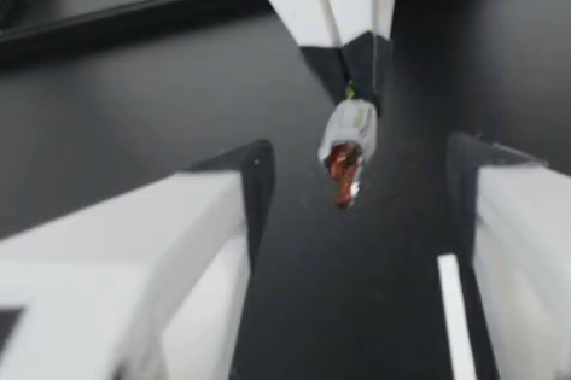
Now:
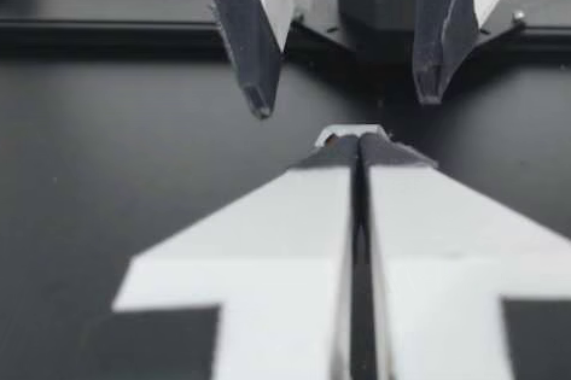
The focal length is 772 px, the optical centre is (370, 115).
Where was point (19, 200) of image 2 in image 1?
[74, 182]
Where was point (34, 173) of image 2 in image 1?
[82, 156]
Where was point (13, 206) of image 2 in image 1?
[70, 189]
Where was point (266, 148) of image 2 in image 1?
[289, 85]
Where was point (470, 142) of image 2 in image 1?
[482, 34]
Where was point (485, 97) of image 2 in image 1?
out of view
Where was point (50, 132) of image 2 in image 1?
[89, 117]
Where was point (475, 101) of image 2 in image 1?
out of view
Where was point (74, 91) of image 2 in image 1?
[104, 77]
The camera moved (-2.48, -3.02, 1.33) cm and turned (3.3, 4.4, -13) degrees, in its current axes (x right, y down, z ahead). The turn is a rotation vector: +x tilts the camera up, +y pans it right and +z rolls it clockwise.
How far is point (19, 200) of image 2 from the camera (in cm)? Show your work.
In image 1: (74, 182)
Lens distortion: small
With the camera's turn undone = (74, 182) rotated by (-3.3, -4.4, 13) degrees = (-10, 152)
Shift in y = 152 − 200 = -48 px
Pixels from centre = 152 − 115 = 37 px
Depth = (focal length × move down − pixels from centre × move ahead) ÷ shift = (772 × (-3.02) − 37 × 1.33) ÷ (-48) = (-2331.44 − 49.21) ÷ (-48) = -2380.65 ÷ (-48) = 49.6 cm
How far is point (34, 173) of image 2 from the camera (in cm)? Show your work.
In image 1: (82, 156)
Lens distortion: small
With the camera's turn undone = (82, 156) rotated by (-3.3, -4.4, 13) degrees = (5, 127)
Shift in y = 127 − 173 = -46 px
Pixels from centre = 127 − 115 = 12 px
Depth = (focal length × move down − pixels from centre × move ahead) ÷ shift = (772 × (-3.02) − 12 × 1.33) ÷ (-46) = (-2331.44 − 15.96) ÷ (-46) = -2347.4 ÷ (-46) = 51.0 cm
